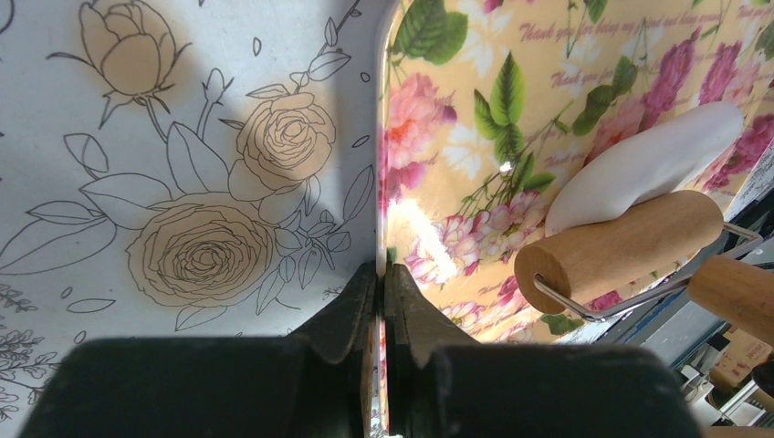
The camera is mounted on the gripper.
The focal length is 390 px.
check: width of the wooden handle at (598, 255) < 2 in?
(A) Yes
(B) No
(A)
the smooth white dough, width
(A) 1.9 in
(B) 1.1 in
(C) 3.1 in
(B)
dist the smooth white dough at (659, 159) to the wooden handle at (598, 255)?
(A) 2.8 in
(B) 2.0 in
(B)
Longest visible extent of the wooden handle at (598, 255)?
(A) 3.8 in
(B) 2.2 in
(A)
From end to end, how long is the smooth white dough?
(A) 1.7 in
(B) 3.6 in
(C) 0.8 in
(D) 0.3 in
(B)
